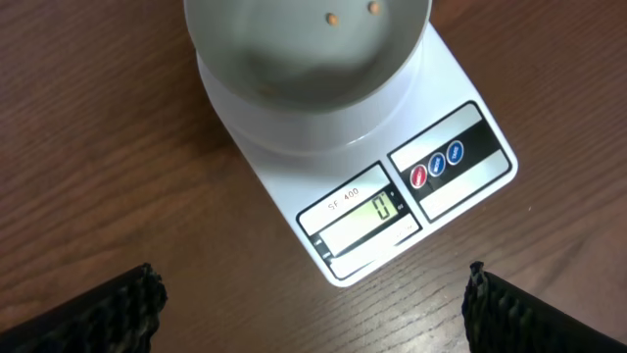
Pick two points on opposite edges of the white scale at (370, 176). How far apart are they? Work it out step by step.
Actual size ≈ 15.1 cm
Edge pixels: (260, 180), (453, 56)
Size in pixels = √((453 − 260)² + (180 − 56)²) = 229 px
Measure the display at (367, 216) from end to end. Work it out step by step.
Actual size ≈ 5.1 cm
Edge pixels: (326, 244), (390, 202)
Size in pixels = √((390 − 326)² + (244 − 202)²) = 77 px
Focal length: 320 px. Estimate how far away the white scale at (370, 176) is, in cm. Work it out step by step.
Distance from the camera = focal length × actual size ÷ size in pixels = 320 × 15.1 ÷ 229 = 21.1 cm
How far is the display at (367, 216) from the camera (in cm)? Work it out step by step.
Distance from the camera = focal length × actual size ÷ size in pixels = 320 × 5.1 ÷ 77 = 21.2 cm
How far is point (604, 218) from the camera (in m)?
0.223
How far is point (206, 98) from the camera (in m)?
0.238
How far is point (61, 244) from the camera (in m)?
0.241
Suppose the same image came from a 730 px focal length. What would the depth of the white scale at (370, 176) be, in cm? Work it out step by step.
Distance from the camera = focal length × actual size ÷ size in pixels = 730 × 15.1 ÷ 229 = 48.1 cm
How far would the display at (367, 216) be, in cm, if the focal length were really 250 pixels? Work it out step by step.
Distance from the camera = focal length × actual size ÷ size in pixels = 250 × 5.1 ÷ 77 = 16.6 cm
